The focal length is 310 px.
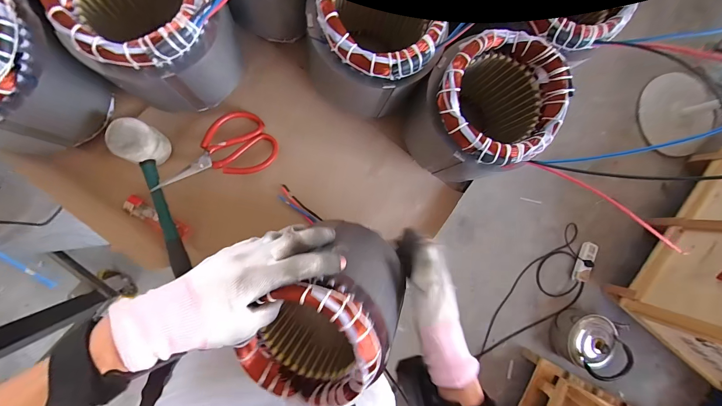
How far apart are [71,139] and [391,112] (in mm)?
389

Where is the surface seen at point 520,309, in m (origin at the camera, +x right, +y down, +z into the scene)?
(0.654, 0.434, 1.287)

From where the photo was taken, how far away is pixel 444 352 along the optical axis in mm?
303

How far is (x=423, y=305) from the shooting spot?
12.53 inches

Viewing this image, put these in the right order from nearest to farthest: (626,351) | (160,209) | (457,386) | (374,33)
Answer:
(457,386)
(160,209)
(374,33)
(626,351)

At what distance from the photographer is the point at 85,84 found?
0.344m

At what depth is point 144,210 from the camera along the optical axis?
412 millimetres

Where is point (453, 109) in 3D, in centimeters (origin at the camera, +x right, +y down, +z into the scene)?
(9.4, -9.4, 31.8)

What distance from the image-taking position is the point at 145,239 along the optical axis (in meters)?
0.406

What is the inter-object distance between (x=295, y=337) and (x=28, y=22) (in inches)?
16.03

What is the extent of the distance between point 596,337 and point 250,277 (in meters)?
1.502

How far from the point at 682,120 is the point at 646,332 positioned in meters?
0.893

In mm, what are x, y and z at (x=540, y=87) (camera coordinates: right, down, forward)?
(204, -132, 358)

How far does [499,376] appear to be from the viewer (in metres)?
1.287

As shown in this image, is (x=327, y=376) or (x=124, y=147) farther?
(x=124, y=147)

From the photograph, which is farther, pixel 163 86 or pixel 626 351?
pixel 626 351

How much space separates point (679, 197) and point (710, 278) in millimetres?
315

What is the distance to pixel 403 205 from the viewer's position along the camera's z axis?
46.8 cm

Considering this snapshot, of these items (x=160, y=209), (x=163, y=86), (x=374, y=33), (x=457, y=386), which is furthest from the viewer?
(x=374, y=33)

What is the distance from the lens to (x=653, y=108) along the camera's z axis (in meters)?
1.261

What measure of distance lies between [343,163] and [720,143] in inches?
58.13

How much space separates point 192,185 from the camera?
0.420m

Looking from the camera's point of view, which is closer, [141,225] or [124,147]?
[124,147]
